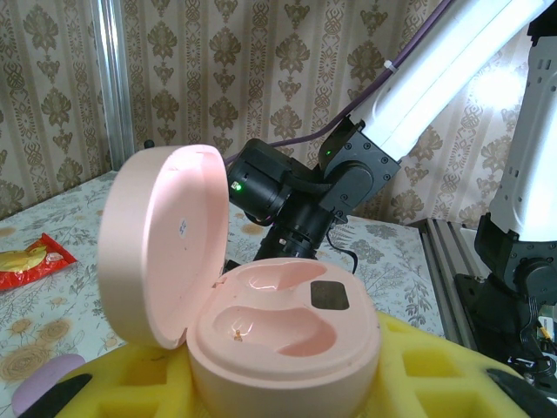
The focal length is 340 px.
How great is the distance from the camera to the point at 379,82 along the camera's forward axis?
321 mm

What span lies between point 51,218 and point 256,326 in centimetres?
65.0

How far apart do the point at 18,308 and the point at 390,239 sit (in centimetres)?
56.5

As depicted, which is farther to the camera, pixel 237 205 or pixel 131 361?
pixel 237 205

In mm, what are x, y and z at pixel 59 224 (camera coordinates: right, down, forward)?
(-377, 25, 570)

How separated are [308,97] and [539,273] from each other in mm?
491

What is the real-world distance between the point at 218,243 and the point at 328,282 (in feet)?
0.12

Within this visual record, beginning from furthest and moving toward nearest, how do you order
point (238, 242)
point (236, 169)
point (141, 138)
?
point (141, 138)
point (238, 242)
point (236, 169)

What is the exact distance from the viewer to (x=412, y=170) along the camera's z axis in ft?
2.27

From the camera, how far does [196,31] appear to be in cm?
68.4

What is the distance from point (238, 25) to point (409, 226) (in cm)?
52.1

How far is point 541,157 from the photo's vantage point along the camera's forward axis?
324mm

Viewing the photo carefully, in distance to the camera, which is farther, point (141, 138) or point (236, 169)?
point (141, 138)

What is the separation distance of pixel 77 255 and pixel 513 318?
592 millimetres

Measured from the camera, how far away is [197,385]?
61mm

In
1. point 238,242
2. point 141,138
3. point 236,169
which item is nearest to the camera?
point 236,169

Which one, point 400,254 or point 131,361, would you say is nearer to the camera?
point 131,361

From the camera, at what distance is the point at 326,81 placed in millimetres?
662

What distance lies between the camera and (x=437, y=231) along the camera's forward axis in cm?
67.1

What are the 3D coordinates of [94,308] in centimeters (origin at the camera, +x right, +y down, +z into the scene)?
(-22.7, 12.0, 40.7)

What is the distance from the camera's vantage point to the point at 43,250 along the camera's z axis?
46.8cm

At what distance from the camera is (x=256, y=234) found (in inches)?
23.65

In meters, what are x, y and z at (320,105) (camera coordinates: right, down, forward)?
(0.079, -0.209, 0.684)
